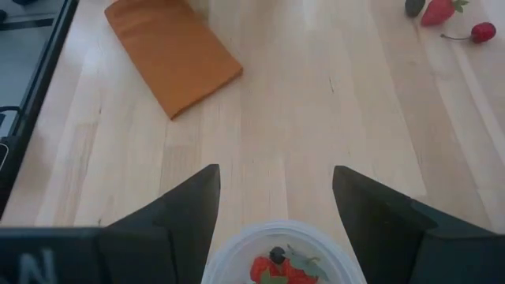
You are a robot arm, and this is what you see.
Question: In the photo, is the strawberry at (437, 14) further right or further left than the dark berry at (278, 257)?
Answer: right

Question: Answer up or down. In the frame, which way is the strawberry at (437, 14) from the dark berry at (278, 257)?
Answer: up

